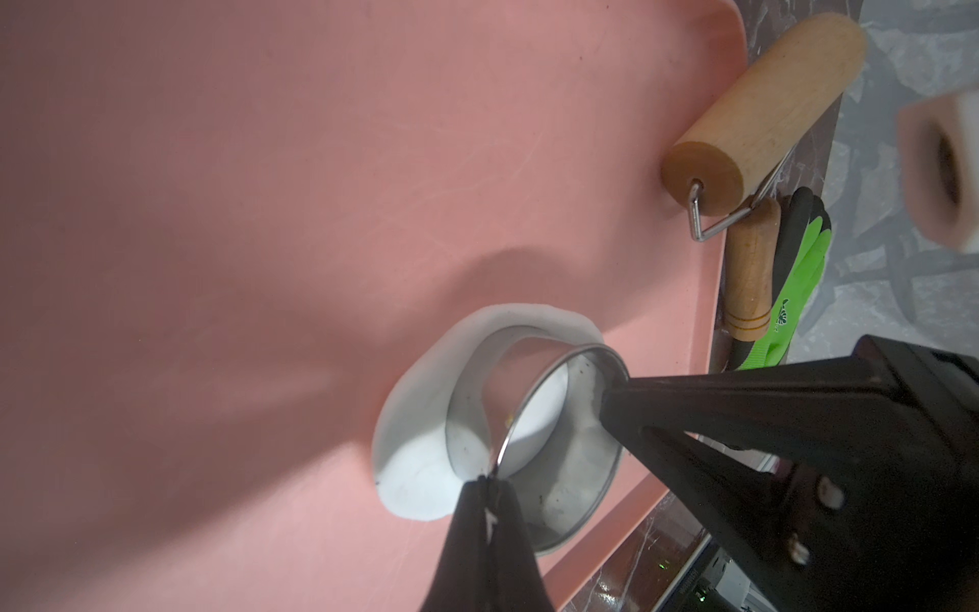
The end effector points straight at the tan wooden roller at (746, 132) after shifting 0.111 m right and 0.083 m up.
In the pointing direction, the distance still to close between the jaws and the tan wooden roller at (746, 132) is 0.099 m.
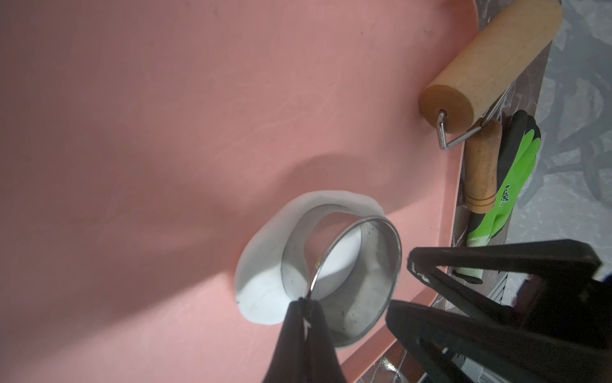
The end effector points straight at the wooden roller at (498, 55) after shifting 0.127 m right and 0.099 m up.
In the pointing direction, the distance still to close between the jaws and the wooden roller at (498, 55) is 0.099 m.
